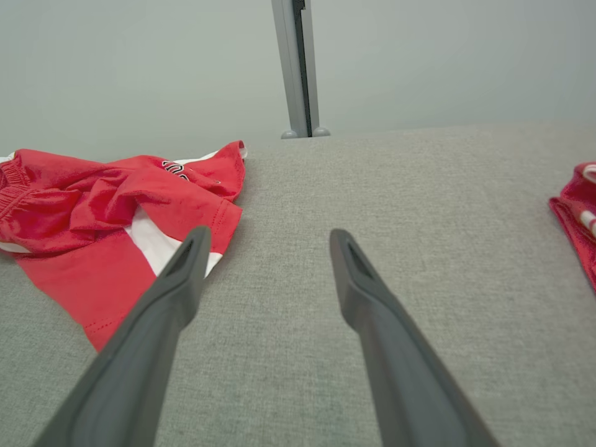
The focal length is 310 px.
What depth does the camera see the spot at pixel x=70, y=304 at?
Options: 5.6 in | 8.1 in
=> 8.1 in
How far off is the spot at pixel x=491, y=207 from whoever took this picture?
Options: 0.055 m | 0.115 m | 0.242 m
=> 0.242 m
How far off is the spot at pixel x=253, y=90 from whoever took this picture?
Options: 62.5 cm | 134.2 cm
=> 62.5 cm
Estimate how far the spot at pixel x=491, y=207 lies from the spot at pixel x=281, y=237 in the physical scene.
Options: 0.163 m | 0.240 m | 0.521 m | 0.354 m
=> 0.163 m
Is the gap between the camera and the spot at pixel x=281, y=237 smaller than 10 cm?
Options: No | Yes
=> No
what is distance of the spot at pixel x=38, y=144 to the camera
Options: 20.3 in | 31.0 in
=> 31.0 in
